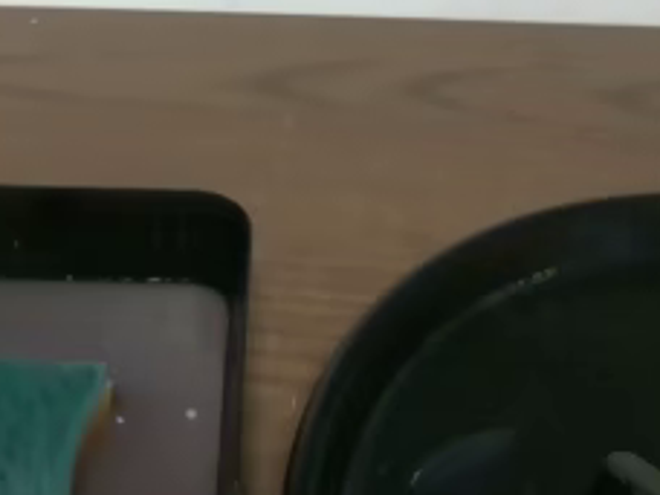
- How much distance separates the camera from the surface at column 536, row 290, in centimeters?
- 38.0 centimetres
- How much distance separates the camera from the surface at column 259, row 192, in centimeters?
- 43.5 centimetres
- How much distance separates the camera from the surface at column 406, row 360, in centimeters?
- 34.3 centimetres
